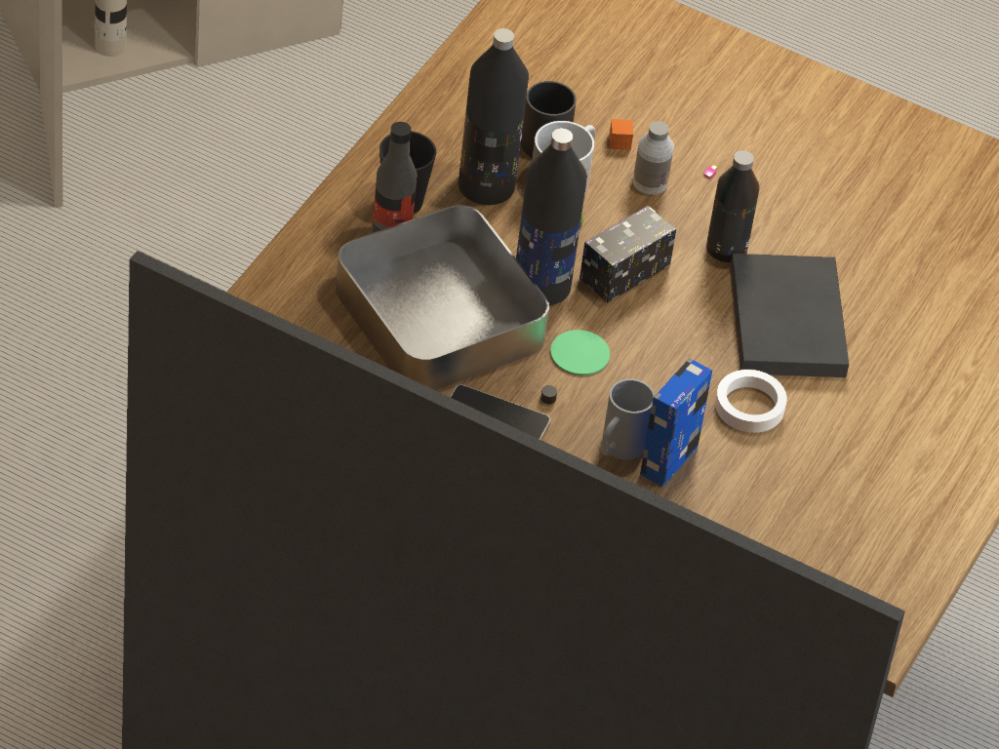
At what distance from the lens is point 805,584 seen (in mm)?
4770

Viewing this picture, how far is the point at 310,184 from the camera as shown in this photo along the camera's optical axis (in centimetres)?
684.9

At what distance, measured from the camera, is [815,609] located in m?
4.792

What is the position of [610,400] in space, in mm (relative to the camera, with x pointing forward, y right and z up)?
(5191, 158, -37)

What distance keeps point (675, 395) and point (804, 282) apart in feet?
1.488

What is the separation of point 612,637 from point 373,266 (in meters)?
0.753

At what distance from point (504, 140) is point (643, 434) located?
21.45 inches

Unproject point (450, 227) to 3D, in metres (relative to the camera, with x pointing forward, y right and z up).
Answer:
(5.494, -0.074, 0.221)

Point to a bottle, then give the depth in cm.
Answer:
(494, 123), 544.7 cm

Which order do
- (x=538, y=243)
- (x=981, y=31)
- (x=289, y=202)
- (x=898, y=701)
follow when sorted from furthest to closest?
(x=981, y=31), (x=289, y=202), (x=898, y=701), (x=538, y=243)

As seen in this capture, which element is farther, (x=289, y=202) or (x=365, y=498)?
(x=289, y=202)

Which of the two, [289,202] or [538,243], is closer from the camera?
[538,243]

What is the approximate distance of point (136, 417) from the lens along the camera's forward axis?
527.4cm

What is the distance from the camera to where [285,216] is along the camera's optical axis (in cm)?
678.8

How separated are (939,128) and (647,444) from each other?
0.914m

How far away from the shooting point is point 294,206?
22.332ft

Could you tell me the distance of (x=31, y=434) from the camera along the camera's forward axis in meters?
6.374

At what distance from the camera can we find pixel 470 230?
5496 mm
